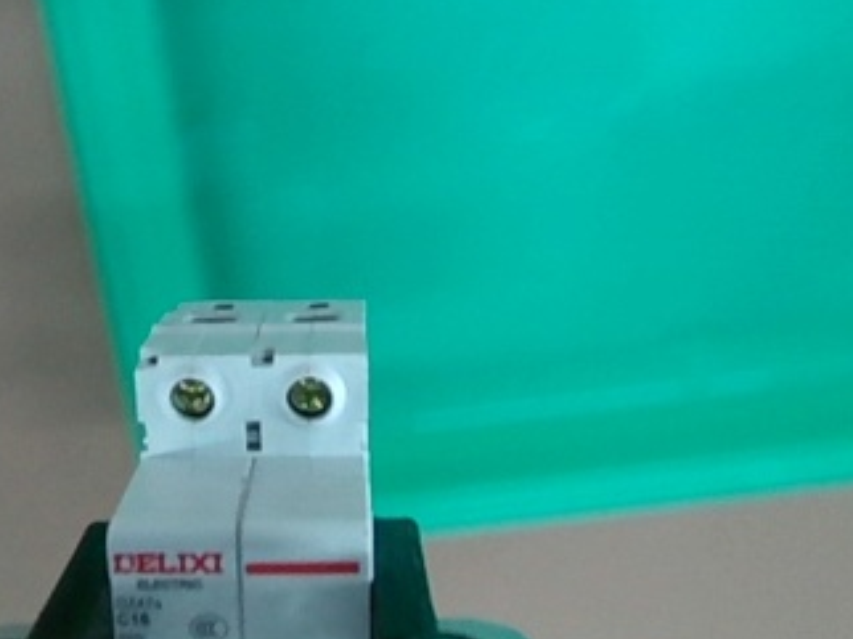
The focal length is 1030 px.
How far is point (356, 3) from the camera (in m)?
0.306
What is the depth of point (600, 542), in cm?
37.1
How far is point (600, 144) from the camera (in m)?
0.322
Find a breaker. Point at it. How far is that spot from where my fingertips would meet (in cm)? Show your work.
Where the fingertips would meet: pixel (248, 573), depth ~ 16.4 cm
Breaker: pixel (242, 528), depth ~ 14.1 cm
Ahead = object depth - fingertip depth = 14.1 - 16.4 = -2.3 cm
Right of the fingertips ~ 0.1 cm
Down from the fingertips ~ -1.5 cm
Straight-line distance = sqrt(ahead**2 + right**2 + down**2) = sqrt((-2.3)**2 + 0.1**2 + (-1.5)**2) = 2.7 cm
